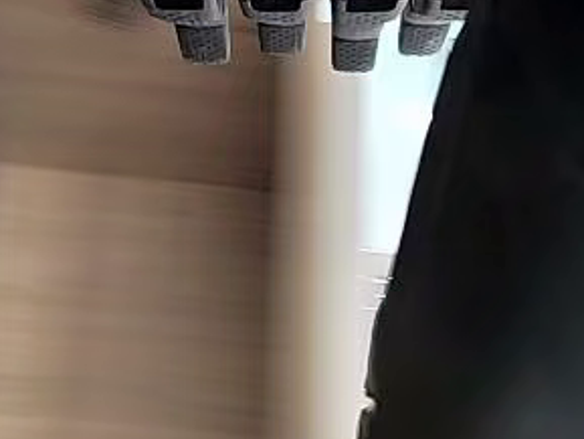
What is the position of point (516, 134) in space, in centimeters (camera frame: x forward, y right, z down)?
(4.9, 1.9, -0.7)

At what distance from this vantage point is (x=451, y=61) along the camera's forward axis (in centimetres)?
5.7

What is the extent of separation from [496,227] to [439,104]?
0.045 ft

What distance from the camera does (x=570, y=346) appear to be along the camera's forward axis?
5.2 cm

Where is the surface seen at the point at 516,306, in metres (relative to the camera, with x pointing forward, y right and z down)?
(0.053, 0.020, 0.007)

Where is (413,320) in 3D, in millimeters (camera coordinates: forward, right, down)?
(62, 12, 10)

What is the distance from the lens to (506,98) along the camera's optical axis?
0.049 meters

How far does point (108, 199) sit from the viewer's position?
0.617 meters

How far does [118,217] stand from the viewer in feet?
2.021

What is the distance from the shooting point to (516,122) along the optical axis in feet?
0.160

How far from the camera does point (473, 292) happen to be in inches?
2.17

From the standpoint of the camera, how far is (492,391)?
0.057m

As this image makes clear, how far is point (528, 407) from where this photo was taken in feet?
0.184
